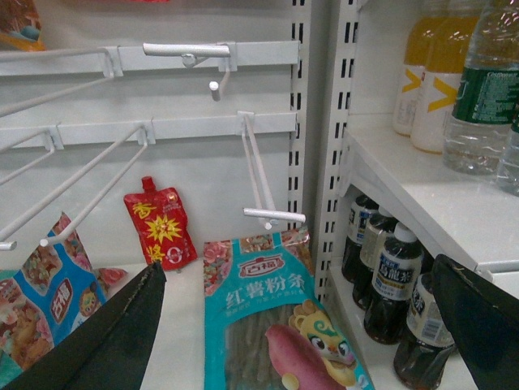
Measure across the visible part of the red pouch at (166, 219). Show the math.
Actual size ≈ 9.0 cm
Opposite edges: (137, 231), (185, 213)
Apparent size = √((185 − 137)² + (231 − 213)²) = 51 px
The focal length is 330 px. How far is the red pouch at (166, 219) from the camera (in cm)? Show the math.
Distance from the camera = focal length × actual size / apparent size = 330 × 9.0 / 51 = 58.2 cm
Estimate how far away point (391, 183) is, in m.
0.380
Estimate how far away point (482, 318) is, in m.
0.080
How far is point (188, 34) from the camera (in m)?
0.439
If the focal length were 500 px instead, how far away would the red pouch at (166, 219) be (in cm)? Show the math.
Distance from the camera = focal length × actual size / apparent size = 500 × 9.0 / 51 = 88.2 cm
